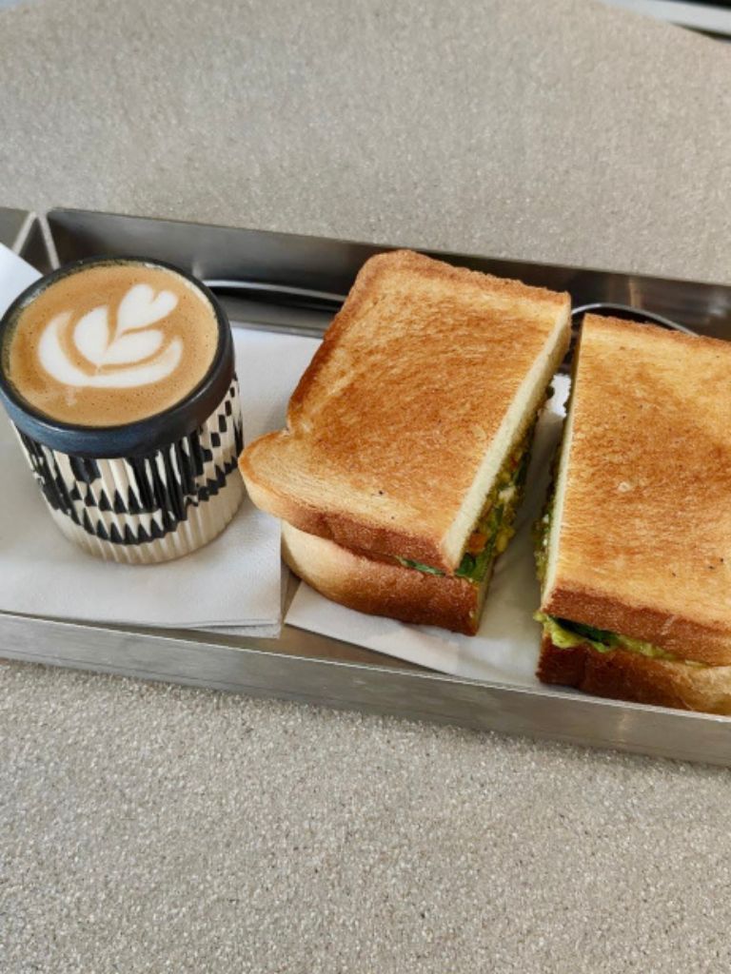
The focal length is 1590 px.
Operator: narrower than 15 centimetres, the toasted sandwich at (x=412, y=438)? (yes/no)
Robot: yes
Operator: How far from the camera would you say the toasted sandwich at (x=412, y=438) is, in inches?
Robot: 20.7 inches
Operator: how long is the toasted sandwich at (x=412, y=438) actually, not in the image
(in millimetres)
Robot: 118 millimetres
